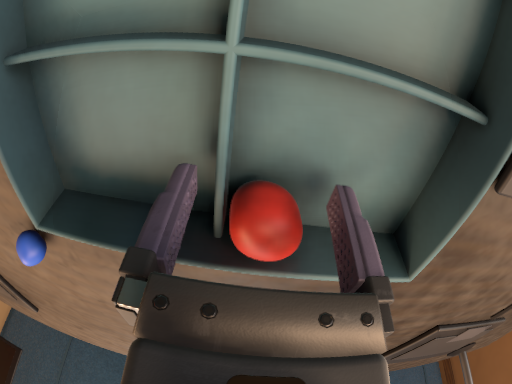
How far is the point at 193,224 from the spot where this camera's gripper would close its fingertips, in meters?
0.055

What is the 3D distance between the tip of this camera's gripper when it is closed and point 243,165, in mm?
19

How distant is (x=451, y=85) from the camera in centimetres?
9.9

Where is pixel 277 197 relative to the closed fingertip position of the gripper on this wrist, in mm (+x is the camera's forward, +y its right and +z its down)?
(-5, 6, 5)

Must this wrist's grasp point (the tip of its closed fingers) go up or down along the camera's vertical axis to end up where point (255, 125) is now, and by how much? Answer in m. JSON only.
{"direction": "up", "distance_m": 0.030}

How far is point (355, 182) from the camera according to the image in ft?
0.471

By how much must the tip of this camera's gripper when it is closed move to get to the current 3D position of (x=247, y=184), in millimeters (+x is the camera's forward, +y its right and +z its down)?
(0, -9, -1)

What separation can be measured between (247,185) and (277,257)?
3.9 centimetres

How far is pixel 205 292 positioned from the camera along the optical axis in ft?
0.213

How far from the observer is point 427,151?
126 mm

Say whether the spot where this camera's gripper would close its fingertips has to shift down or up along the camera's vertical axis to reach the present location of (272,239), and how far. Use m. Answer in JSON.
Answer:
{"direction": "down", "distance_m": 0.025}

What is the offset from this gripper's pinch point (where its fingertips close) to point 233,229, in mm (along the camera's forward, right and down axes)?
(-8, -15, 21)

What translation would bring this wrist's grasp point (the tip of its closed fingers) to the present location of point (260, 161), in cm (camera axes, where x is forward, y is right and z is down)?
(0.8, -0.2, -1.4)

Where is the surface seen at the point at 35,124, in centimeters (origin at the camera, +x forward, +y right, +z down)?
(11.7, -13.8, -4.2)

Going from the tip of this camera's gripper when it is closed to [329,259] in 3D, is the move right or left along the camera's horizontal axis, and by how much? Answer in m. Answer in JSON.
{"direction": "right", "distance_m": 0.040}

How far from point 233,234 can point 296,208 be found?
3.5 cm

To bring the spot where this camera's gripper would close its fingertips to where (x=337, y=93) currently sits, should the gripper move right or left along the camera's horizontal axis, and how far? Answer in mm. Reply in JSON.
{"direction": "right", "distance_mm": 33}

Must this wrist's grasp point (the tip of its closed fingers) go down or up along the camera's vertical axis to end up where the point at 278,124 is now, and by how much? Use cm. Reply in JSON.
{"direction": "up", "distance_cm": 3.0}

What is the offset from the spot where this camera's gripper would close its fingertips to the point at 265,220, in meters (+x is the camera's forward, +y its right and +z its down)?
(-0.014, 0.000, 0.016)

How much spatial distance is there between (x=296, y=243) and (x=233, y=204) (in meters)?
0.037
